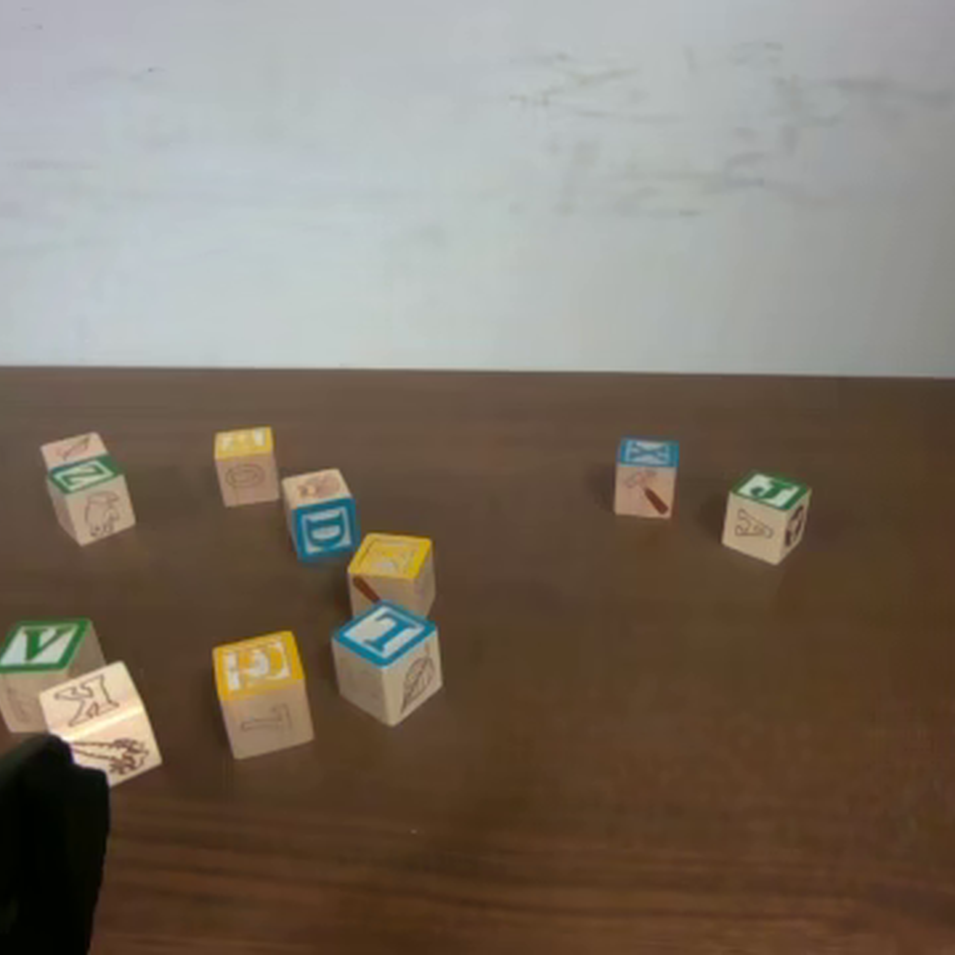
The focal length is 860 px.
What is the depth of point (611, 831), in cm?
29.0
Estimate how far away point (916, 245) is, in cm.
57.7
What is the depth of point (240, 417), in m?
0.580
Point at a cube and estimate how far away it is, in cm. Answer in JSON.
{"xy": [388, 640], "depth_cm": 33.1}
